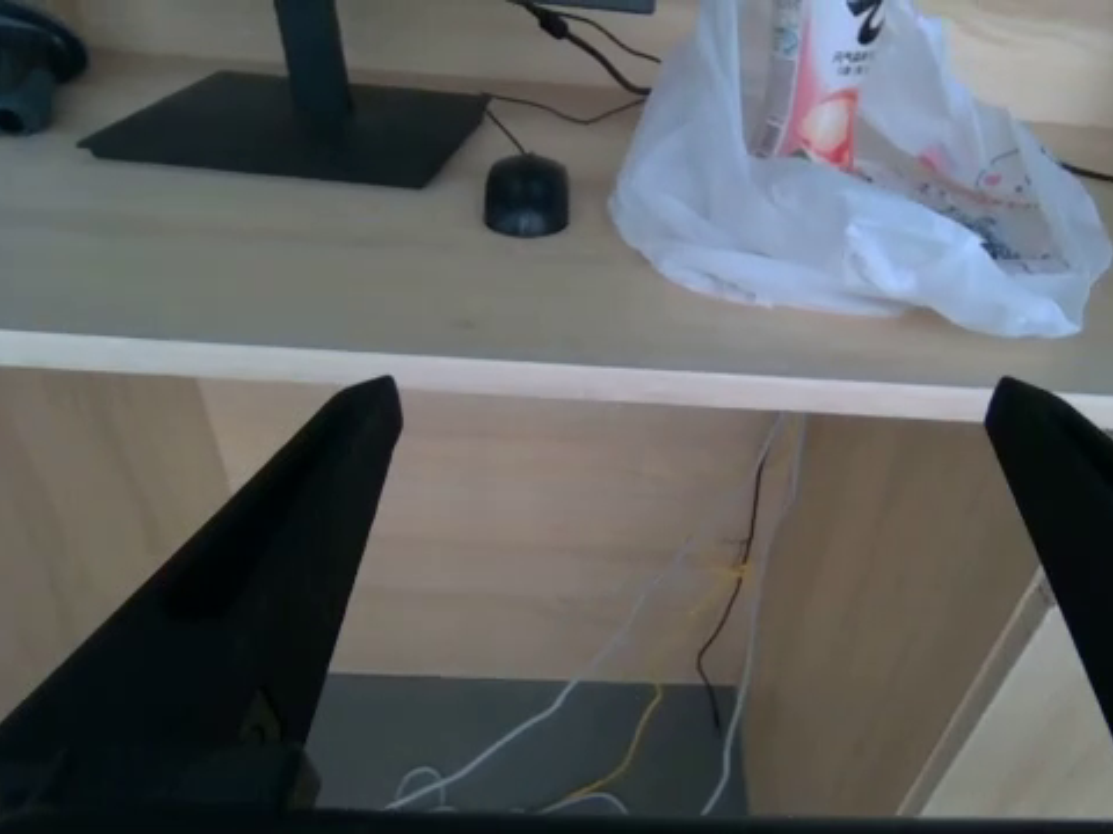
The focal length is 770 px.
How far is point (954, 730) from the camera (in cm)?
57.0
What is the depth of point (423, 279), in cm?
40.2
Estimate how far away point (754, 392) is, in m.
0.357
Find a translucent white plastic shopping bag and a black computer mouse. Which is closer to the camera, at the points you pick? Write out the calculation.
Translucent white plastic shopping bag: at (961, 232), depth ≈ 34.0 cm
Black computer mouse: at (529, 177), depth ≈ 46.2 cm
Compare the depths: 34.0 < 46.2
Answer: translucent white plastic shopping bag
